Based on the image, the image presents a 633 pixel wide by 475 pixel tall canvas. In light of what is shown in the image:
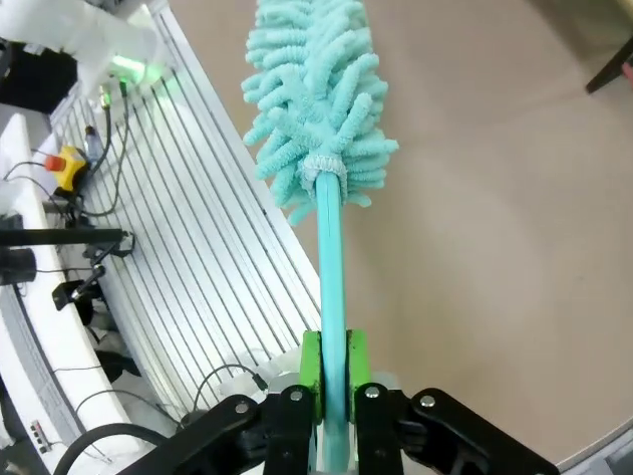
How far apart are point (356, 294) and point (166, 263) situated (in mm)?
411

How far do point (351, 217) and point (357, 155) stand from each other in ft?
0.84

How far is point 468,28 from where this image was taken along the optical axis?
0.35 m

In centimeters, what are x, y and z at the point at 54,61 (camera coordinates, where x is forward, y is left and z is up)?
(145.2, 144.1, 98.0)

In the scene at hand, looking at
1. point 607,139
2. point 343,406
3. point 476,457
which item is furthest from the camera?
point 607,139

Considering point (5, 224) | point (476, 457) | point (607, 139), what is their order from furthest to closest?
1. point (5, 224)
2. point (607, 139)
3. point (476, 457)

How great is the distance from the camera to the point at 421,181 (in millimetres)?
379

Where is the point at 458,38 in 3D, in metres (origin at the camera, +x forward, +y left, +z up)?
(0.359, -0.168, 0.234)

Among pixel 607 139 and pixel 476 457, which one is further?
pixel 607 139

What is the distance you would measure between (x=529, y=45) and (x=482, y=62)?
0.07 metres

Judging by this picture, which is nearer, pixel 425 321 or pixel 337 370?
pixel 337 370

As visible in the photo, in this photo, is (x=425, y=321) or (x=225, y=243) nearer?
(x=425, y=321)

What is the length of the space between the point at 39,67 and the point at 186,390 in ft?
6.25

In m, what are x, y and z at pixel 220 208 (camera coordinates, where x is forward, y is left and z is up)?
(0.609, 0.166, 0.051)

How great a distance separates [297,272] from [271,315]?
3.42 inches

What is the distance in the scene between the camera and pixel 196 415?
63.5 centimetres

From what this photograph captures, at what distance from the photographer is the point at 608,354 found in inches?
12.34

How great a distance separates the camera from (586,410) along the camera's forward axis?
32.0cm

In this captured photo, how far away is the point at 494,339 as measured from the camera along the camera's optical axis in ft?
1.18

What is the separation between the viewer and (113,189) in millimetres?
686

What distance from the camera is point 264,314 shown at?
0.59 m

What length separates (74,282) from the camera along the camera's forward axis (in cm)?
62.6

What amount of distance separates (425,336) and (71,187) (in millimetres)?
781
